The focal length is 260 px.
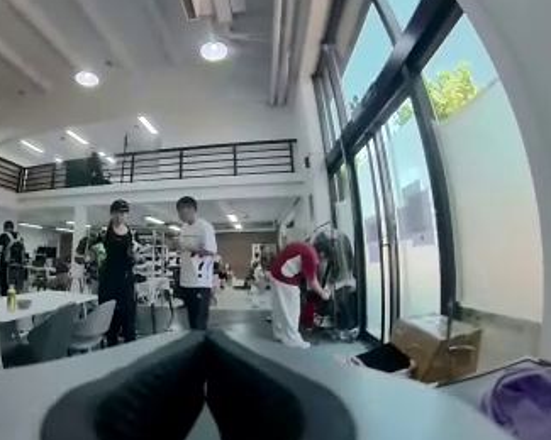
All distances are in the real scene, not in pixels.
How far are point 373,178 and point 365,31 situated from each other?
1614mm

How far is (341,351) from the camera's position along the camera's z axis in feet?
9.21

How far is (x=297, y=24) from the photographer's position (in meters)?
3.50

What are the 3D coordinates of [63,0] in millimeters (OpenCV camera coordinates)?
(-3156, -3599, 2359)

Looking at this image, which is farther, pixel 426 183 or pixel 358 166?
pixel 358 166

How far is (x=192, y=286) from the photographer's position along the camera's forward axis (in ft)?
8.35

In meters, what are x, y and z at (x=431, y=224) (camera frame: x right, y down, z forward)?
(1.194, 0.041, 1.922)

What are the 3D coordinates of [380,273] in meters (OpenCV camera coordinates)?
(1.103, 0.551, 2.699)

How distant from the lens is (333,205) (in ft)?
14.13

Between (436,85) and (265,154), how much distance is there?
3.92 m

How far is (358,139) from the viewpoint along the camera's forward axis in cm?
301.4

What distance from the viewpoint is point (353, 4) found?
2.59 metres

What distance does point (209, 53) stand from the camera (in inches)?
149.81

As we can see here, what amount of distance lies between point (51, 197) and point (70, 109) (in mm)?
2084

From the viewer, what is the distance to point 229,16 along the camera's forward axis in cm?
340.0

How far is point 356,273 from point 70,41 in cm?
619.1

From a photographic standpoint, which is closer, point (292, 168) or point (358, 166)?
point (358, 166)

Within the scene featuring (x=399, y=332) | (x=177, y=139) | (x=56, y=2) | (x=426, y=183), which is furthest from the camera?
(x=177, y=139)

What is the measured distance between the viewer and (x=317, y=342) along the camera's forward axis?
122.23 inches

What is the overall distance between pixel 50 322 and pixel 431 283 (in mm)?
2623

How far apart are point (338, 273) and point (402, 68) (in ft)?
7.67

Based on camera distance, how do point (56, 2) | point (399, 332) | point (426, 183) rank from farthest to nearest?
point (56, 2), point (426, 183), point (399, 332)

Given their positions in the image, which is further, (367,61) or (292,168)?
(292,168)
